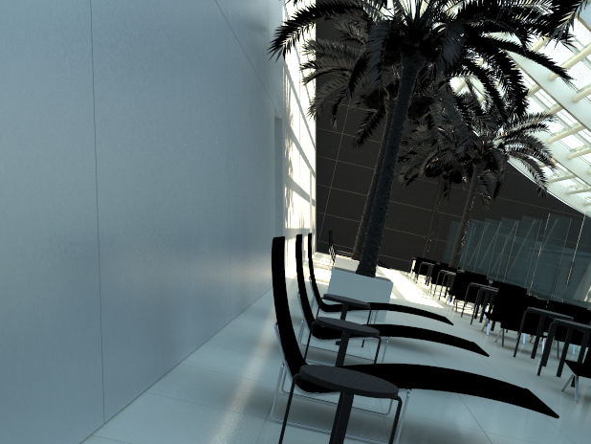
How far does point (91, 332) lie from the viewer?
425 centimetres

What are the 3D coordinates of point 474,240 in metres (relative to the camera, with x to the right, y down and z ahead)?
(6.45, 0.67, 29.87)

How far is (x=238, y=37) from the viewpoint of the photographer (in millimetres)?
10494

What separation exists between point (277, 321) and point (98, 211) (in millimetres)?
1380

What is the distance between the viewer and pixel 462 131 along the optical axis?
61.6 feet

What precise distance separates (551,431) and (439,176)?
28549 millimetres

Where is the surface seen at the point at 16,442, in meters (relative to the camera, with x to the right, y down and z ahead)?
(-1.09, 0.86, 3.25)

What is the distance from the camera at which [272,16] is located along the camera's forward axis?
15343 millimetres

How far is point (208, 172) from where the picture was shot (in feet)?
26.5

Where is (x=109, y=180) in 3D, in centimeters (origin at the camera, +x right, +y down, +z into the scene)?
(-101, -22, 468)

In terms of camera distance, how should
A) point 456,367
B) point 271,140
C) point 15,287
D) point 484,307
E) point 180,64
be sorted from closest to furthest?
1. point 15,287
2. point 180,64
3. point 456,367
4. point 271,140
5. point 484,307

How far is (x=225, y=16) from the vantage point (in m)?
9.36

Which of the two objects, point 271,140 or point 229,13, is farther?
point 271,140

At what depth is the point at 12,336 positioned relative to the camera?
3262 millimetres

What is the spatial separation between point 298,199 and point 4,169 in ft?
67.7

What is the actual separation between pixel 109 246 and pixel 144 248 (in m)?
0.81

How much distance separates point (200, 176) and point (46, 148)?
12.7ft

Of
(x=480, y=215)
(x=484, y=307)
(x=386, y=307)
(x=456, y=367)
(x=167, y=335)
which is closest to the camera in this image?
(x=167, y=335)

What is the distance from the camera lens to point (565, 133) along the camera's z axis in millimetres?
28769

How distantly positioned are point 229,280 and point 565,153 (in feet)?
80.7

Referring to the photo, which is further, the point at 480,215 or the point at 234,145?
the point at 480,215

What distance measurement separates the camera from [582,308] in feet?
48.2

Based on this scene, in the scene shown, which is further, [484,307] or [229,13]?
[484,307]
